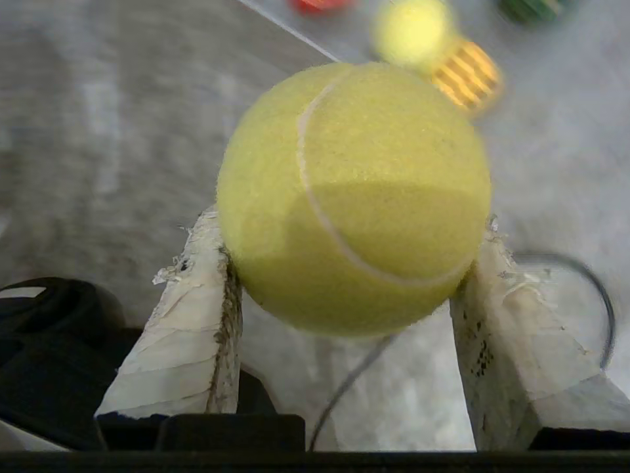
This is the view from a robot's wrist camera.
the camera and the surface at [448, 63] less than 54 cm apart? Yep.
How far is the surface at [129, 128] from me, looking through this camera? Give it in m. Approximately 0.421 m.
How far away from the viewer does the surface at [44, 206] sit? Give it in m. Approximately 0.451 m.
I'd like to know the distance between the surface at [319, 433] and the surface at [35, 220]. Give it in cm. Approximately 42.4 cm.
